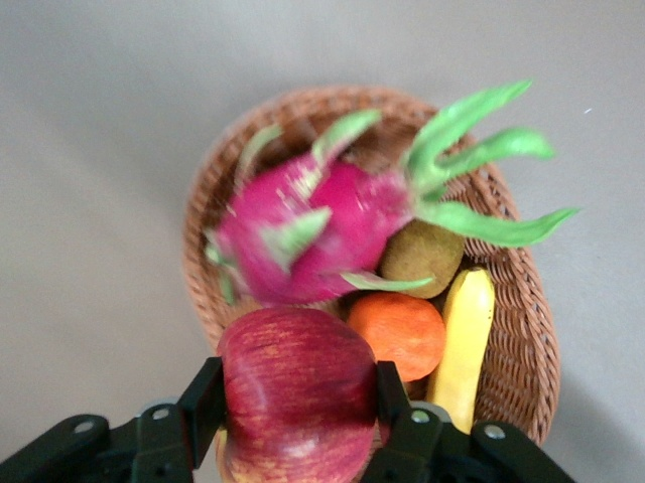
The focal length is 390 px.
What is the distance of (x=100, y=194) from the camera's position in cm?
35.8

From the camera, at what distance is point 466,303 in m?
0.283

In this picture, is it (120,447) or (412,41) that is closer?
(120,447)

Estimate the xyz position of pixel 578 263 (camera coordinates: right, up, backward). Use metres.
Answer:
(0.212, -0.015, -0.324)

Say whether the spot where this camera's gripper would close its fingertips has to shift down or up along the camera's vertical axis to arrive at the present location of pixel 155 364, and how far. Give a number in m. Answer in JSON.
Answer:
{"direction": "down", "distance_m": 0.058}

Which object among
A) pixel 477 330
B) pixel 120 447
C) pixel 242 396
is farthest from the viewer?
pixel 477 330

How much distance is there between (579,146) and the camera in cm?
30.4

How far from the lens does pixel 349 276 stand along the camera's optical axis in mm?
231

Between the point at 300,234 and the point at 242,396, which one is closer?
the point at 242,396

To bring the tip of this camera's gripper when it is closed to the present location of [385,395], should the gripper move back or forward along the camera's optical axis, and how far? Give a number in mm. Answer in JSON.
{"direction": "back", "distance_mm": 34}

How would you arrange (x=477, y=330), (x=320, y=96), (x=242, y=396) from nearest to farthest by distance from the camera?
(x=242, y=396), (x=320, y=96), (x=477, y=330)

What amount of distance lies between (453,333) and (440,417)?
187mm

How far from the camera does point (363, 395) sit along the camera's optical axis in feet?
0.455

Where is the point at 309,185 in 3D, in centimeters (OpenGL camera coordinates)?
(-0.9, 3.4, -22.4)

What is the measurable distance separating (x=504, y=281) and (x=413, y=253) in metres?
0.071

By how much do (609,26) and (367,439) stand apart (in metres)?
0.333

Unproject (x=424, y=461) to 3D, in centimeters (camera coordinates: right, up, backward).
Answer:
(2.3, -5.0, -8.9)

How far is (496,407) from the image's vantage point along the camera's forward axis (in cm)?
31.8

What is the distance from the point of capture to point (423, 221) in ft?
0.900

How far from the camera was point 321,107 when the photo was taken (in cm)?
25.5

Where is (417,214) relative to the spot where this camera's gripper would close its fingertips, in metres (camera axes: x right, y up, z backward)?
(0.060, 0.079, -0.049)

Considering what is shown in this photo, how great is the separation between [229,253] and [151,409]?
0.442 feet

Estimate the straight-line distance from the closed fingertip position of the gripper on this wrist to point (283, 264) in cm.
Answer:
7.7

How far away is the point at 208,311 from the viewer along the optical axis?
310mm

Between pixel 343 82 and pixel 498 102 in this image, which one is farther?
pixel 343 82

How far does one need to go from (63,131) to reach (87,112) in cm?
3.0

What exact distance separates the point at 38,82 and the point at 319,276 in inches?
12.49
